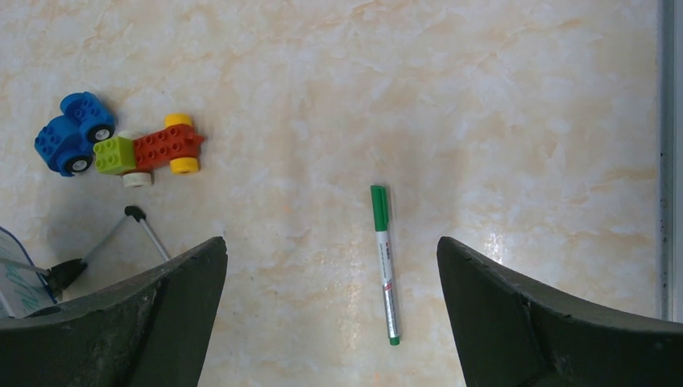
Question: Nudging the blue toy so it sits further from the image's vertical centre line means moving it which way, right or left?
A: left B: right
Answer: A: left

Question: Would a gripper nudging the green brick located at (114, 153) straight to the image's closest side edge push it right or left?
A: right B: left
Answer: B: left

